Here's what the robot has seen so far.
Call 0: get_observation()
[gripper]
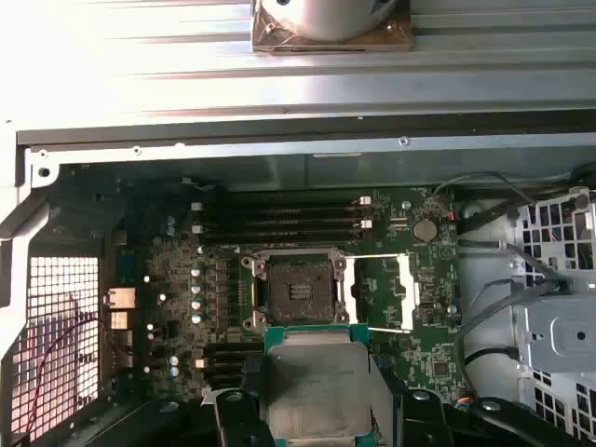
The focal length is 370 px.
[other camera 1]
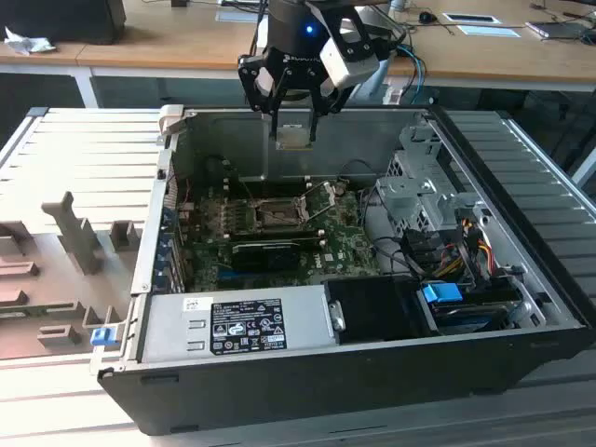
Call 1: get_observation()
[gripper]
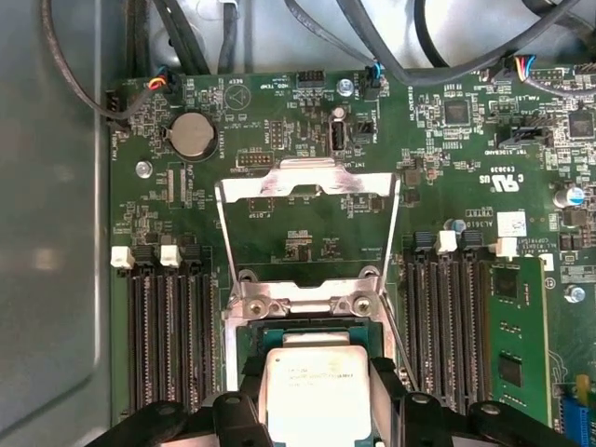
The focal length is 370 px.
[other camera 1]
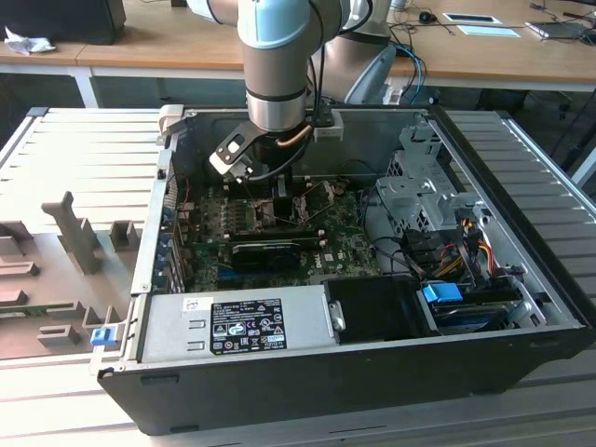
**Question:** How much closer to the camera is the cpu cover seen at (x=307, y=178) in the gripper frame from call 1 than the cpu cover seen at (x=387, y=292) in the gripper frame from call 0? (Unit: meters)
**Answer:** 0.207

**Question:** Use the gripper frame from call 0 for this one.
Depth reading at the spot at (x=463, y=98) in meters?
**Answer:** 0.363

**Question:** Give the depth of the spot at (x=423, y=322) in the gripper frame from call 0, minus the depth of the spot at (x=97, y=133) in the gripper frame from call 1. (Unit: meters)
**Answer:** 0.161

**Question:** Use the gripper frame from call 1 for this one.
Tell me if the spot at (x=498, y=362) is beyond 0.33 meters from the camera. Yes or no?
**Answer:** no

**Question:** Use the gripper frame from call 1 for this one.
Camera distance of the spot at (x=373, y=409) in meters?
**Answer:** 0.146

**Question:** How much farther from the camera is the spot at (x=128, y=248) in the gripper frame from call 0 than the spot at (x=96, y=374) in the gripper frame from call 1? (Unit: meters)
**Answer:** 0.179

